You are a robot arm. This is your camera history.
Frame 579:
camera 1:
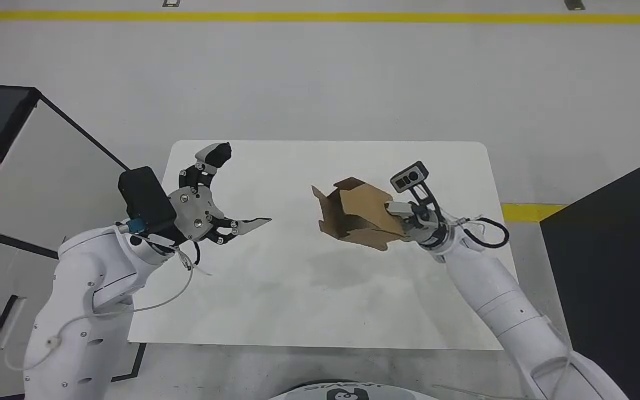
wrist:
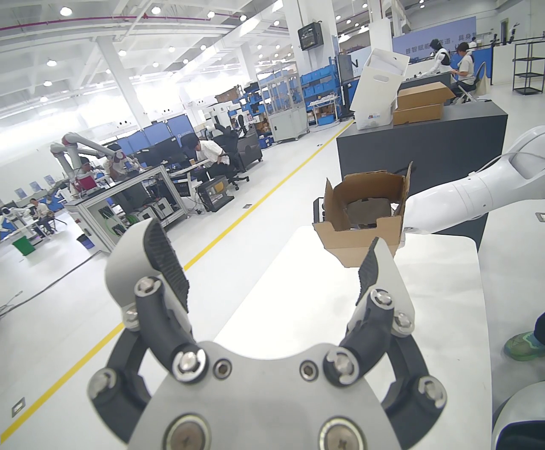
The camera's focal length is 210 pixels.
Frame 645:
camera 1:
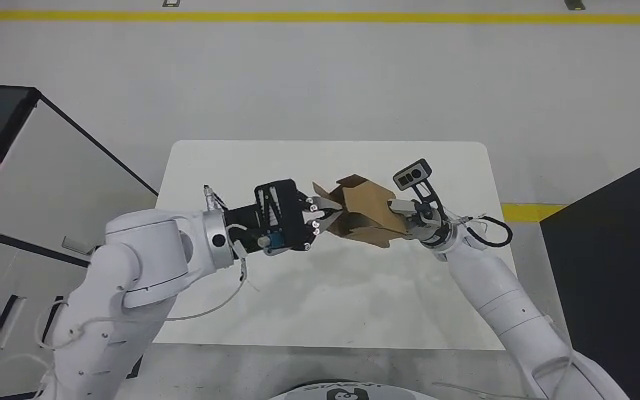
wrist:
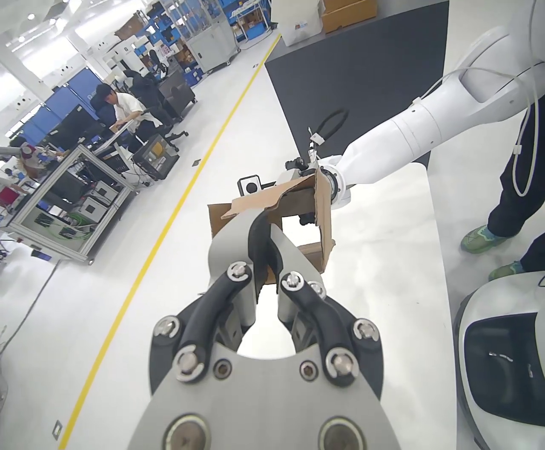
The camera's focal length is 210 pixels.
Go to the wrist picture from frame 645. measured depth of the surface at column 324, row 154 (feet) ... 4.2
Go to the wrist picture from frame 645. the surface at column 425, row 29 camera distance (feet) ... 2.2
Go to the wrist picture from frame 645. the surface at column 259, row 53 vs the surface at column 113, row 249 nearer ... surface at column 113, row 249
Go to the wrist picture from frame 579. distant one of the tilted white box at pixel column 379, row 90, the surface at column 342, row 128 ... surface at column 342, row 128
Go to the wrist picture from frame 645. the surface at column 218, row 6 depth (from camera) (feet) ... 14.9
